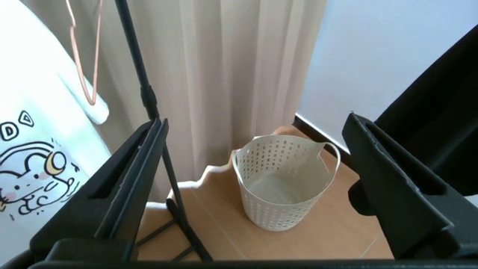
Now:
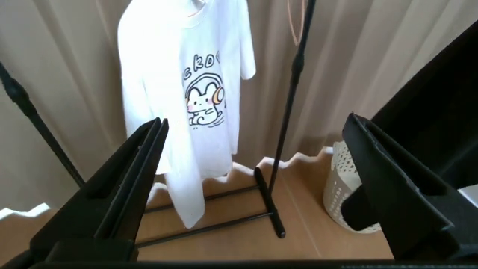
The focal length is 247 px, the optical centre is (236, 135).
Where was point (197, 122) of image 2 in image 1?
[39, 205]
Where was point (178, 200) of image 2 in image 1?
out of view
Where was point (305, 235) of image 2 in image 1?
[235, 253]
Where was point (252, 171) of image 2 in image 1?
[164, 205]
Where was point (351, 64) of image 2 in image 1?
[222, 70]
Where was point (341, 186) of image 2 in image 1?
[250, 197]
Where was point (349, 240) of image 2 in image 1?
[276, 241]
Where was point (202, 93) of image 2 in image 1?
[21, 173]
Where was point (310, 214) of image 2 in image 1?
[235, 228]
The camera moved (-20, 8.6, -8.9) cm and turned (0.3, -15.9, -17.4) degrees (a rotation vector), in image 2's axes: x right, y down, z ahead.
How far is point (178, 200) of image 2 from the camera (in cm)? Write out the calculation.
In image 1: out of view, so can't triangulate
Depth by eye ≈ 78.7 cm
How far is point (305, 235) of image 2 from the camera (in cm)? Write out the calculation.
In image 1: (235, 253)
Lens distortion: small
Corrected for the turn = (235, 253) rotated by (-0.3, 15.9, 17.4) degrees = (267, 261)
Parallax in x = 267 − 305 = -38 px
Pixels from centre = 267 − 236 = 31 px
Depth = (focal length × move right − pixels from centre × move ahead) ÷ parallax = (247 × (-20) − 31 × (-8.9)) ÷ (-38) = (-4940 − (-275.9)) ÷ (-38) = -4664.1 ÷ (-38) = 122.7 cm
